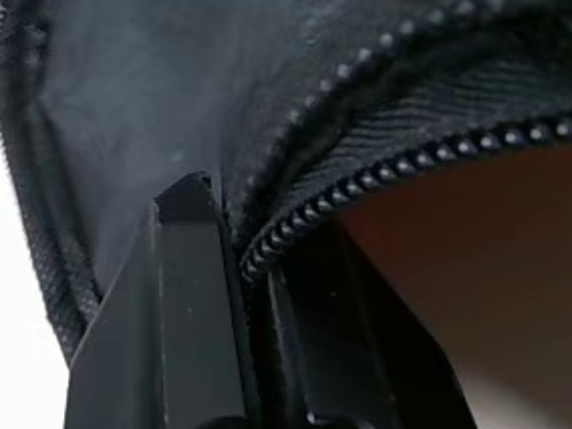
[request] Point (x=75, y=141) is it farther from camera than point (x=506, y=135)?
[reply] yes
[request] Find the depth of point (x=73, y=202). Answer in inches.
[reply] 5.1 inches
[request] Tell me by how much point (x=79, y=107) is farther from the camera than point (x=321, y=351). Answer in inches.
[reply] 2.7 inches
[request] Depth reading at point (x=232, y=325), in inches?
[reply] 2.7 inches
[request] Using depth, how far is point (x=75, y=141) from point (x=506, y=135), in inches?
[reply] 3.4 inches
[request] Range to point (x=351, y=407), in inches?
[reply] 2.5 inches
[request] Distance from point (x=232, y=325) to point (x=351, y=407), in inches?
[reply] 0.4 inches
